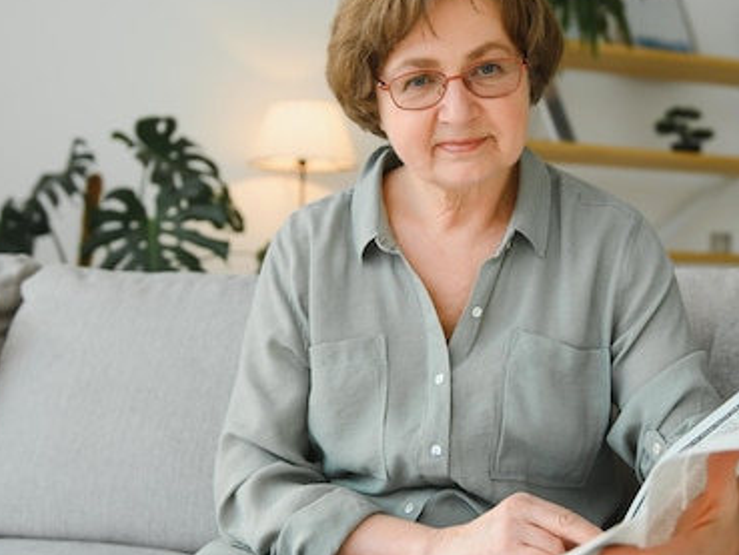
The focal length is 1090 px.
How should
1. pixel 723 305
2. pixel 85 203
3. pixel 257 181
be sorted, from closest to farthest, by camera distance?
1. pixel 723 305
2. pixel 85 203
3. pixel 257 181

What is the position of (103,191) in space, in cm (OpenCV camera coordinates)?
(-87, -28, 355)

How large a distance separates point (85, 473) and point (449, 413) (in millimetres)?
675

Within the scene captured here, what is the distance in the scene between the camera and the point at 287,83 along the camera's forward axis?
3856mm

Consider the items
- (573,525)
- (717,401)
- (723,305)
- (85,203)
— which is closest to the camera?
(573,525)

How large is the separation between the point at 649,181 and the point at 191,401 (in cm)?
317

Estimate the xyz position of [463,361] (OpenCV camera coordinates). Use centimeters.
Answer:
(10, 9, 116)

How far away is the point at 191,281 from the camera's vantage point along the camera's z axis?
176cm

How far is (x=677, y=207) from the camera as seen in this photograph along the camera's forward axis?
4.43 meters

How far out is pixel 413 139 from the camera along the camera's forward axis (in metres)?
1.17

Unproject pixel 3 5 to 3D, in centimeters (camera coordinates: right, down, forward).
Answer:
(-118, -88, 351)

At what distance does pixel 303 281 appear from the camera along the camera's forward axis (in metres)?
1.22

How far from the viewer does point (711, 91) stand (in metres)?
4.50

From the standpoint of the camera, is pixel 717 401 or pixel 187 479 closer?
pixel 717 401

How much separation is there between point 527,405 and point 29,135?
9.09ft

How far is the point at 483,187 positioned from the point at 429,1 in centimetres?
22

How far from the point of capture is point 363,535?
3.38 ft

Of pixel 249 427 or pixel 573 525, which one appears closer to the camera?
pixel 573 525

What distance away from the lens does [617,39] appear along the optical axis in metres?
4.12

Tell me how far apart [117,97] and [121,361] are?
2164 mm

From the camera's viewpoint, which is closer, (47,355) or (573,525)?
(573,525)

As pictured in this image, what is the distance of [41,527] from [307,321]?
63 cm

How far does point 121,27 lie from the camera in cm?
365
